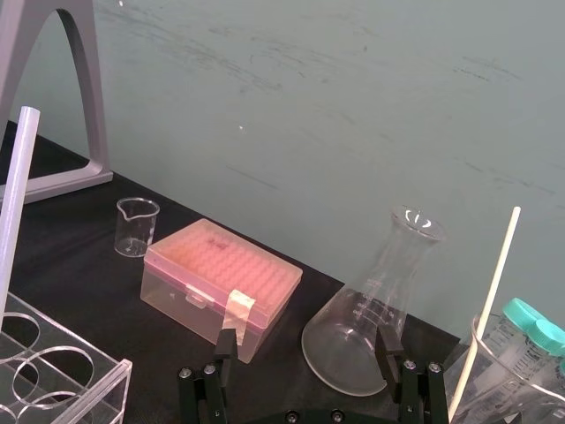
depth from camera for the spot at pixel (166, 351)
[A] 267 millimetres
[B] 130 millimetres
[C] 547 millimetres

[A] 267 millimetres

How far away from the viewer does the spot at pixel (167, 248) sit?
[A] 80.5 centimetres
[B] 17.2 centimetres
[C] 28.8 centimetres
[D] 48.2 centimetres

[C] 28.8 centimetres

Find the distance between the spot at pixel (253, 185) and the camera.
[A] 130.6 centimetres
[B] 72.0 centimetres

[B] 72.0 centimetres

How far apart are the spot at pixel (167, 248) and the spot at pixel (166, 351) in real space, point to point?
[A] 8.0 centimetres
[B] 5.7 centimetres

[A] 8.0 centimetres

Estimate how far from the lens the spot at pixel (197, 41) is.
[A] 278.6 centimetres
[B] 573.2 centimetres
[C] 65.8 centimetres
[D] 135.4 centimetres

[C] 65.8 centimetres

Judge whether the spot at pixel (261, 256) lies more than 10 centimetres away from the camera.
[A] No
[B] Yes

[B] Yes

